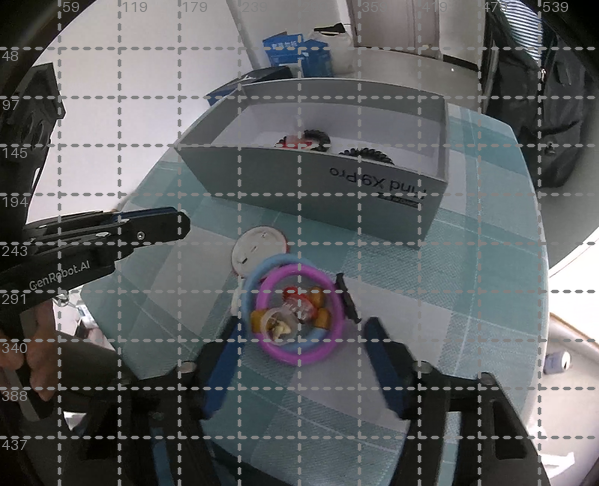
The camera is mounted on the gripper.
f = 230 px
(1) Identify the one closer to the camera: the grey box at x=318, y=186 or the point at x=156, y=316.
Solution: grey box at x=318, y=186
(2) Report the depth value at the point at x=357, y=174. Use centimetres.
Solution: 10.4
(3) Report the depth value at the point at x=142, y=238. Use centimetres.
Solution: 11.2
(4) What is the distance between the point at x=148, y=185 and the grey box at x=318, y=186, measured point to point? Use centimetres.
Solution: 24.2
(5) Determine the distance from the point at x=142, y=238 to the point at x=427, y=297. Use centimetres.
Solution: 16.8
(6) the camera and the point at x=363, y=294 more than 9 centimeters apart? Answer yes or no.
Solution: Yes
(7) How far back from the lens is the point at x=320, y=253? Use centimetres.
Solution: 14.9
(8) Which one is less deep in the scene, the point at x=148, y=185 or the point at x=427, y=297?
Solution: point at x=427, y=297
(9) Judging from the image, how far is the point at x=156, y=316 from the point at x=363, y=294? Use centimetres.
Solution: 15.6
